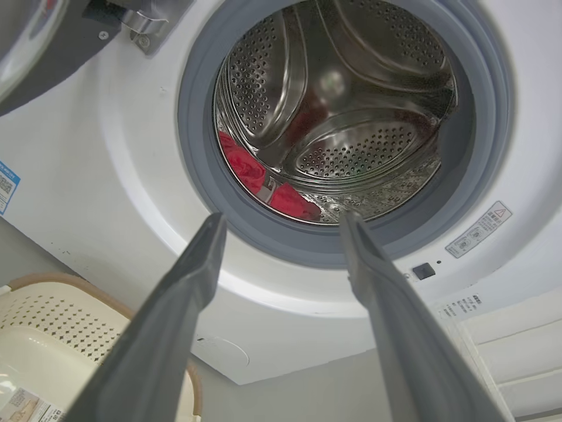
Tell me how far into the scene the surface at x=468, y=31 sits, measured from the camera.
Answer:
The surface at x=468, y=31 sits about 23.1 cm away.
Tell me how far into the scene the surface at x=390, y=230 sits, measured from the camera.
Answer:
The surface at x=390, y=230 sits about 38.7 cm away.
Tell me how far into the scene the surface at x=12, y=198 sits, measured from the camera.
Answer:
The surface at x=12, y=198 sits about 42.6 cm away.
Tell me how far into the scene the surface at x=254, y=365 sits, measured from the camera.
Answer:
The surface at x=254, y=365 sits about 56.0 cm away.
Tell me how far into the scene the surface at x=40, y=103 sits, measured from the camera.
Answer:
The surface at x=40, y=103 sits about 32.3 cm away.
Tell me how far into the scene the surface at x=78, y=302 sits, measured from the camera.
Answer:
The surface at x=78, y=302 sits about 39.7 cm away.
